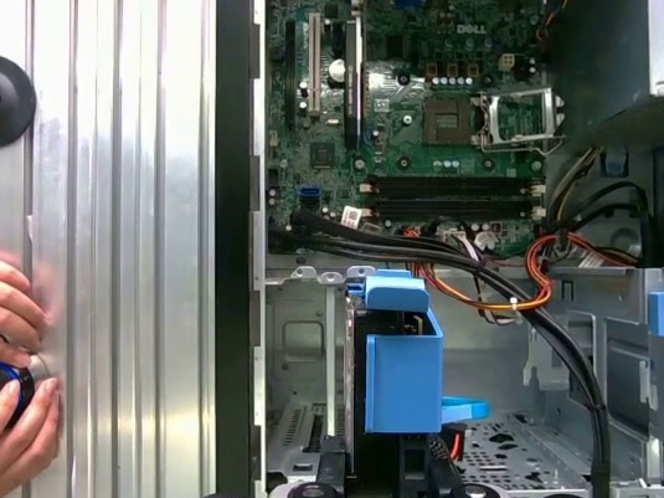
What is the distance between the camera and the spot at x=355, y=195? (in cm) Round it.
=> around 43 cm
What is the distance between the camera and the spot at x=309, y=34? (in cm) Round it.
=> around 43 cm
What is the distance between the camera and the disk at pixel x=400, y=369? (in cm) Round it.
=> around 12 cm
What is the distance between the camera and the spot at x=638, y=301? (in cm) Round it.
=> around 29 cm
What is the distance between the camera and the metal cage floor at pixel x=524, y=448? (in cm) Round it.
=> around 36 cm
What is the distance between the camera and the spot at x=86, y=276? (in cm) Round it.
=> around 45 cm
